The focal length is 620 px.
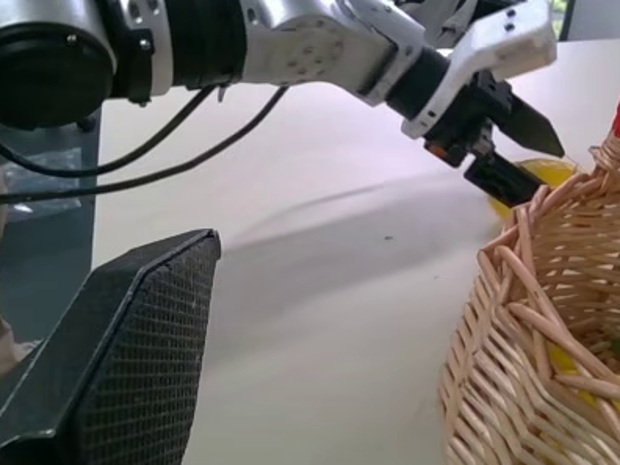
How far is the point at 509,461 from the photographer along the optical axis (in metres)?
0.20

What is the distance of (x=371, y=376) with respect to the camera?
1.028ft

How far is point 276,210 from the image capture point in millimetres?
446

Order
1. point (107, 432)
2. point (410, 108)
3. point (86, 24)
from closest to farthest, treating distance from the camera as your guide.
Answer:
point (107, 432) < point (86, 24) < point (410, 108)

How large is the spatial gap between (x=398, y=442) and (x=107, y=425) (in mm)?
237

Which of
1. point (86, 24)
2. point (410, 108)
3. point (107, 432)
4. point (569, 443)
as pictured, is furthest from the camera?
point (410, 108)

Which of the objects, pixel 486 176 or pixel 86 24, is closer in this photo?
pixel 86 24

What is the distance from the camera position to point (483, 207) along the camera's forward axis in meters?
0.45

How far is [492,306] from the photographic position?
216 mm

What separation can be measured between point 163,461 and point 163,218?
1.217ft

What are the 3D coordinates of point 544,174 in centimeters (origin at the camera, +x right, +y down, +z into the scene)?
(17.1, -4.2, 43.5)

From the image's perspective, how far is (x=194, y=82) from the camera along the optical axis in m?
0.33

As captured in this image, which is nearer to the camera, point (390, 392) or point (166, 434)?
point (166, 434)

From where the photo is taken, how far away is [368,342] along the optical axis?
0.34 meters

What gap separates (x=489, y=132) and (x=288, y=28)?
14.3 centimetres

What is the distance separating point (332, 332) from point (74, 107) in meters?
0.17

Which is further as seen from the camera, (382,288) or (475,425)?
(382,288)

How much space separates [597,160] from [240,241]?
0.756 ft

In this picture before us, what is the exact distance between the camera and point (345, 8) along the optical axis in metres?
0.34

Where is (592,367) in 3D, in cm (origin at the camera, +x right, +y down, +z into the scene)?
(8.4, 4.0, 17.7)

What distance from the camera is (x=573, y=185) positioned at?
26.7 centimetres

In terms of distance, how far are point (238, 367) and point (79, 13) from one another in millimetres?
182

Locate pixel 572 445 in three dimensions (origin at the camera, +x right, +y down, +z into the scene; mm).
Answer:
(80, 65, 182)
